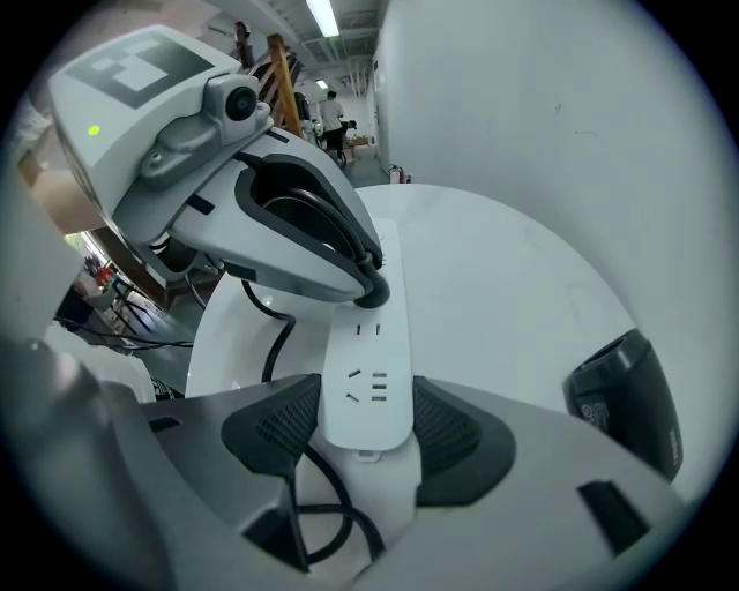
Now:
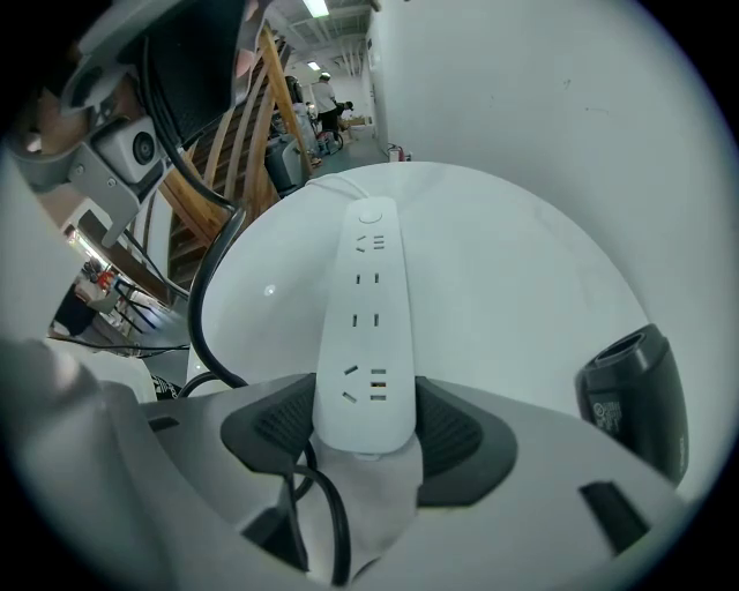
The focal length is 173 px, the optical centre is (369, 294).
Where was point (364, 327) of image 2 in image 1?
[366, 335]
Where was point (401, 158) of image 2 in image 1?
[401, 179]
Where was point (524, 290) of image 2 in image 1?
[514, 302]
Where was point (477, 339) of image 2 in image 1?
[470, 347]
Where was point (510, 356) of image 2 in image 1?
[501, 362]
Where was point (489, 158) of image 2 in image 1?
[484, 180]
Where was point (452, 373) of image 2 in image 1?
[446, 377]
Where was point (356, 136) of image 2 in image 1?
[358, 155]
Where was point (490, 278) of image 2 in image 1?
[481, 292]
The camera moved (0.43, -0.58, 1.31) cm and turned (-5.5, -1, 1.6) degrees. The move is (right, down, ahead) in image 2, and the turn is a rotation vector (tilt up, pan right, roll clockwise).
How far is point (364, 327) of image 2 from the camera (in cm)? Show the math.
Match in image 1: (366, 335)
Lens distortion: small
Without the rotation = (366, 335) rotated by (5.5, 1, -1.6) degrees = (370, 318)
Parallax in y = 318 - 327 = -9 px, too small to triangulate
Estimated depth ≈ 10.7 cm
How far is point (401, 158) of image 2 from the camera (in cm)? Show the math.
Match in image 1: (401, 179)
Lens distortion: too large to triangulate
Estimated depth ≈ 134.8 cm
